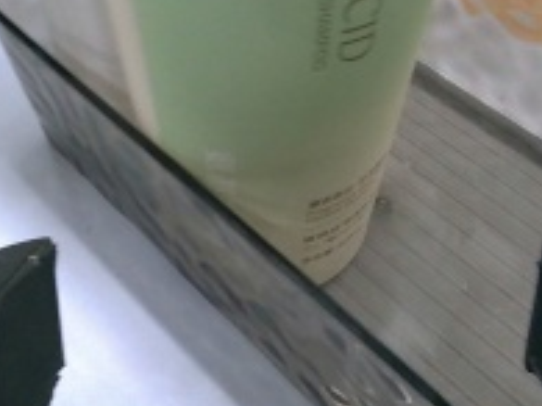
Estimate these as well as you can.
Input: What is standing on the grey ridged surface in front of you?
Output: A green and cream bottle
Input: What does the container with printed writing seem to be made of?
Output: It seems to be made of plastic.
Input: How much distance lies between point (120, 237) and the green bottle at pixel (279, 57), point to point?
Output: 0.133 meters
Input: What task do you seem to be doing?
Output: Possibly reaching for a shampoo bottle on a shelf
